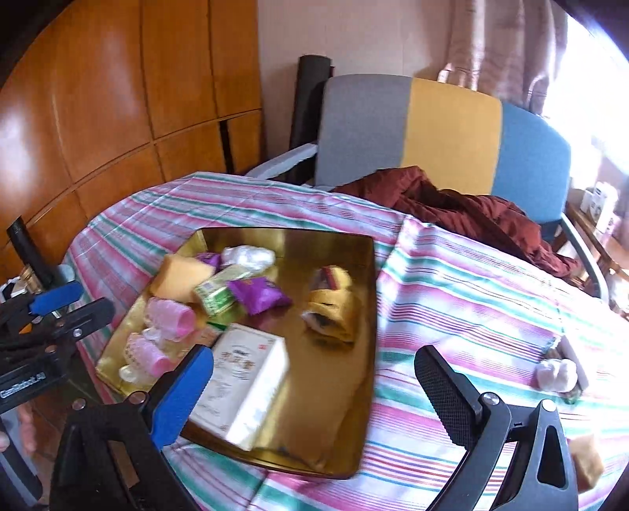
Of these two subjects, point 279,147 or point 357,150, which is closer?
point 357,150

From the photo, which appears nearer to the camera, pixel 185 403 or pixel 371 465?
pixel 185 403

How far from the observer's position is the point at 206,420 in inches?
5.42

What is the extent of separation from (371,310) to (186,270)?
220mm

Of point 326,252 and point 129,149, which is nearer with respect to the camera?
point 326,252

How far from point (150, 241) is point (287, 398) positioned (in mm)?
440

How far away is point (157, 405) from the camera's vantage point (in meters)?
0.060

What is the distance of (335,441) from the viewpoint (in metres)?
0.177

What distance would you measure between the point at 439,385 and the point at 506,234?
0.520 meters

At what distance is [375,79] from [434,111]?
10.92 inches

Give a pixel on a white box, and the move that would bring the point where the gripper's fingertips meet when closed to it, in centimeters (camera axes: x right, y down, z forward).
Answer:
(240, 385), offset (-5.5, 4.6, 3.2)

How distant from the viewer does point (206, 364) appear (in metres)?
0.100

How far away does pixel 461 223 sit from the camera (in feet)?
1.548

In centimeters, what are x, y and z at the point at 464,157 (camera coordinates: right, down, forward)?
(56.6, -44.2, 69.4)

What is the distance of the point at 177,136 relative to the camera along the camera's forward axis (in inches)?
31.58

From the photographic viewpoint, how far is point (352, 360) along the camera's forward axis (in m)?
0.238

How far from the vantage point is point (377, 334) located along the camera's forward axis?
199mm

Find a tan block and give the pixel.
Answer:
(586, 460)

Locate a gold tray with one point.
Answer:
(370, 275)

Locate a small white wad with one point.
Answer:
(556, 374)

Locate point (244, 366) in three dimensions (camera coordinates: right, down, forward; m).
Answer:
(-0.053, 0.071, 0.175)
